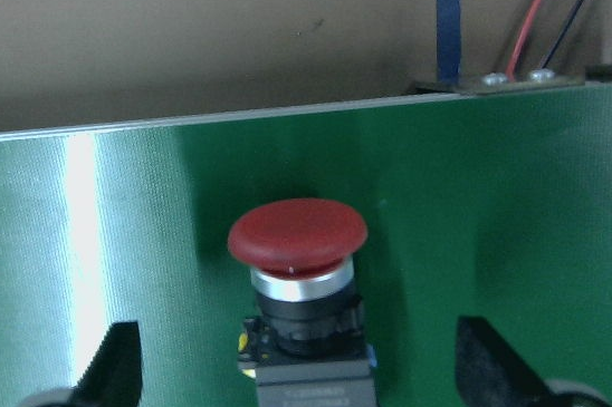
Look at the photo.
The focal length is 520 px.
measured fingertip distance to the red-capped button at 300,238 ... 3.5 centimeters.
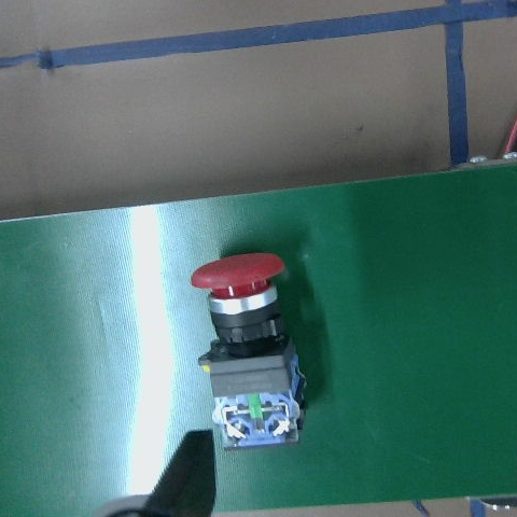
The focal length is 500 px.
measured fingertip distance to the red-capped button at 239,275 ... 8.1 centimeters.
